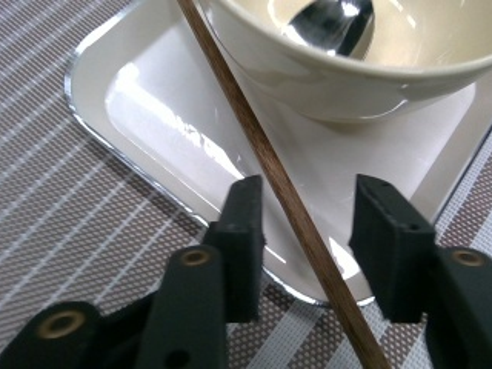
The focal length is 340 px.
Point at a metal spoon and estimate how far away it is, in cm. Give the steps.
Position in the image: (331, 23)
Opposite edges: (285, 29), (372, 29)
Size in the image = 372 − 285 = 87 px
Real size ≈ 3.4 cm
Depth = focal length × real size ÷ size in the image = 340 × 3.4 ÷ 87 = 13.3 cm
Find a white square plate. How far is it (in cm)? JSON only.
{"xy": [154, 116], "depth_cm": 14.4}
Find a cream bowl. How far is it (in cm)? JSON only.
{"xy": [383, 69], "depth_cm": 8.0}
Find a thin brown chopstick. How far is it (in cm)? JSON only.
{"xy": [277, 177], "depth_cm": 10.6}
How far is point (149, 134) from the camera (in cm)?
14.1
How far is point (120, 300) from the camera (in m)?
0.12
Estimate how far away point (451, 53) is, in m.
0.13
